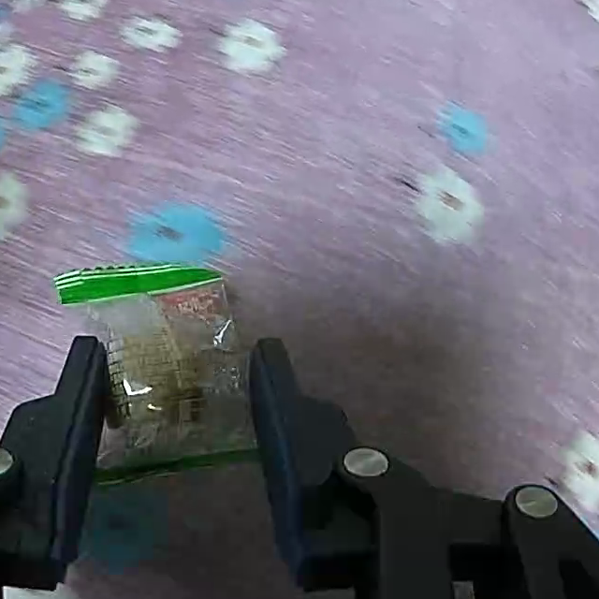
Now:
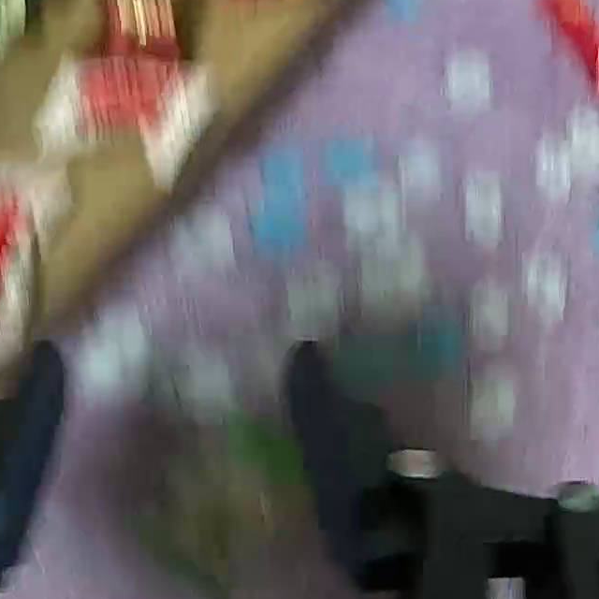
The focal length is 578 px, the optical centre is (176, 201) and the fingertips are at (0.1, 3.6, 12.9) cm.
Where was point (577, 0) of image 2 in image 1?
out of view
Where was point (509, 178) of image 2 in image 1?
out of view
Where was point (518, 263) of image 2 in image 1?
[118, 31]
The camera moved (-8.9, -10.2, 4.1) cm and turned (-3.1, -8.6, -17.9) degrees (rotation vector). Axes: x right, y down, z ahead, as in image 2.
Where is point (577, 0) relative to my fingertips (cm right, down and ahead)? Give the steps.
In image 1: out of view, so can't triangulate
Estimated depth ≈ 22.7 cm
Right of the camera ≈ 20.3 cm
Down from the camera ≈ -10.2 cm
Offset = (right, down, depth) - fingertips = (20.3, -10.2, 22.7) - (0.1, 3.6, 12.9) = (20.2, -13.8, 9.8) cm
If I closed now, would that point be between the fingertips? no
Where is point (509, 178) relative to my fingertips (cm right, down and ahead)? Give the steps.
In image 1: out of view, so can't triangulate
Estimated depth ≈ 19.9 cm
Right of the camera ≈ 13.0 cm
Down from the camera ≈ -0.9 cm
Offset = (right, down, depth) - fingertips = (13.0, -0.9, 19.9) - (0.1, 3.6, 12.9) = (12.9, -4.5, 7.0) cm
If I closed now, would that point be between the fingertips? no
